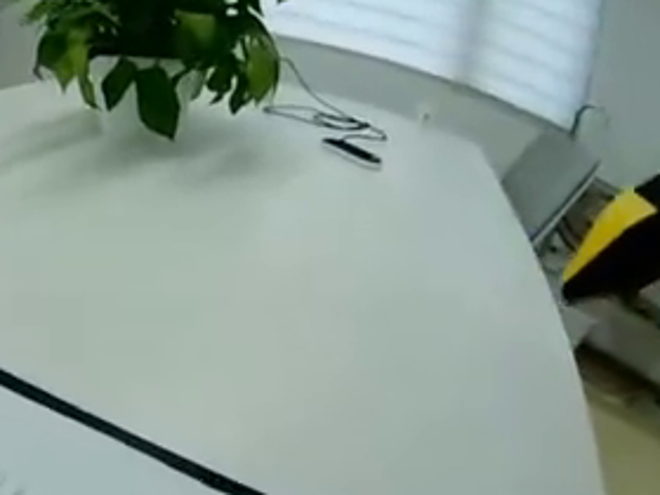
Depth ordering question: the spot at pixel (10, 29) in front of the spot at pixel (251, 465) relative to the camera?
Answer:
No.
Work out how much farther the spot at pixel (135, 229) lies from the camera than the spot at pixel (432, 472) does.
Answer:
About 6.4 in.
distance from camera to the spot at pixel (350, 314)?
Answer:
About 14.6 in.
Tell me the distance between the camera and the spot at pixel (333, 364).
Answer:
About 12.2 in.
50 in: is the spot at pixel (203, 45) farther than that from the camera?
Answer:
No.
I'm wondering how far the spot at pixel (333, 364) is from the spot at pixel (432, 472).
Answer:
About 3.8 in.
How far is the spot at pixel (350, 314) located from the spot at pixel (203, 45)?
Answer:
About 14.7 in.
